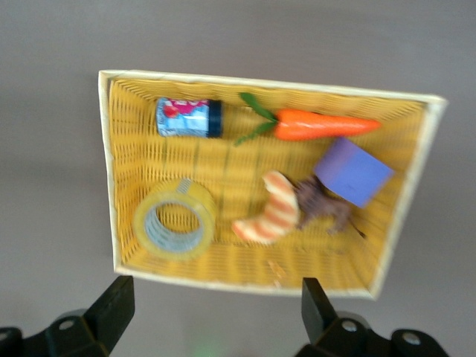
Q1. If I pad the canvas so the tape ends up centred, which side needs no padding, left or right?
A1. right

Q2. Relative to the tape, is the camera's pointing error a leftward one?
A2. no

